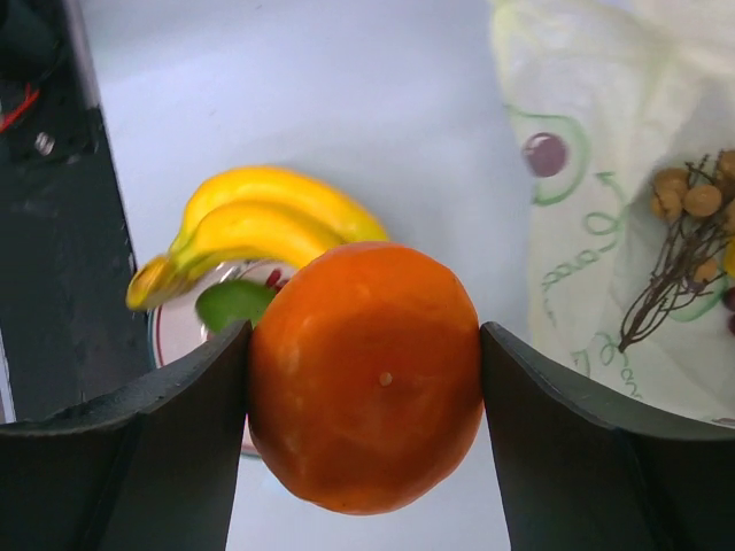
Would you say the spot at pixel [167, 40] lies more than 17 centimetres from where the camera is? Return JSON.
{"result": true}

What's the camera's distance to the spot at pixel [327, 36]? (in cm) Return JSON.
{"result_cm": 40.5}

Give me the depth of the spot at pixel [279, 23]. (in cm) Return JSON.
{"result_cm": 40.9}

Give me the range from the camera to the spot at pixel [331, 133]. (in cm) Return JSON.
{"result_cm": 39.1}

